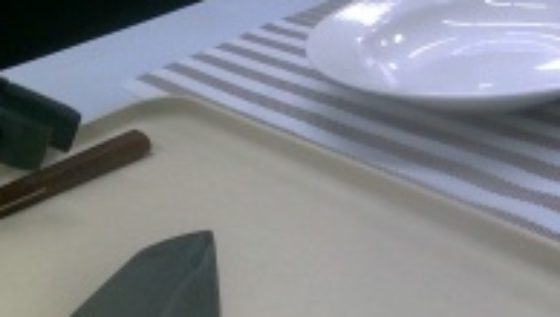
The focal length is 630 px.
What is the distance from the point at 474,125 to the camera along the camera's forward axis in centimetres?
31.7

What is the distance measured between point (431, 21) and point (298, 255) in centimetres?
23.5

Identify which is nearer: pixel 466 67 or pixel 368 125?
pixel 368 125

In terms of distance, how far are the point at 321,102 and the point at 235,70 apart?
98 millimetres

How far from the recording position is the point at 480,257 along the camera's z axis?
221 millimetres

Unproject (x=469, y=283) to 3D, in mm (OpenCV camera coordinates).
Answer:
(67, 44, 212)

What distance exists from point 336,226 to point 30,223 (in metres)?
0.150

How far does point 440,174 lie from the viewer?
11.13 inches

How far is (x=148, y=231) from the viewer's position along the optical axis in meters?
0.288

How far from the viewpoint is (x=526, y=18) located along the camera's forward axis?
15.62 inches

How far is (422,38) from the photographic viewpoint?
40.9 centimetres

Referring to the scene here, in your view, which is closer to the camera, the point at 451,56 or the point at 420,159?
the point at 420,159

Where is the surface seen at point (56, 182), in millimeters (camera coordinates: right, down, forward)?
(-109, 13, 338)

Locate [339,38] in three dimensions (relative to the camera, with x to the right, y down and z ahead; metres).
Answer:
(0.037, -0.071, 0.385)

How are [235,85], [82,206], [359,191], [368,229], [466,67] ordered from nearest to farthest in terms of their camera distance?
[368,229] → [359,191] → [82,206] → [466,67] → [235,85]

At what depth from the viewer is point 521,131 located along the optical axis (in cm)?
30.2

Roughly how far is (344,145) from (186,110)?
0.357 feet

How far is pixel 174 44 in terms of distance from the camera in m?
0.536

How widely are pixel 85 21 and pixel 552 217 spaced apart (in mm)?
773

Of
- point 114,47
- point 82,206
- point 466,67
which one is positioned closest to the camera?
point 82,206

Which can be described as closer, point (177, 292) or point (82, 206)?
point (177, 292)

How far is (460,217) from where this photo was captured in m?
0.235

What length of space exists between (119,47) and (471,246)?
406mm
